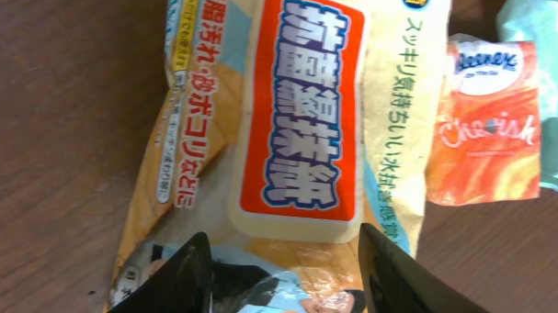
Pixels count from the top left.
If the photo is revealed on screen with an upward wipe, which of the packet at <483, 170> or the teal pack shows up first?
the packet
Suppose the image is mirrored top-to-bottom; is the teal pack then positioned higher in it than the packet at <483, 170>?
no
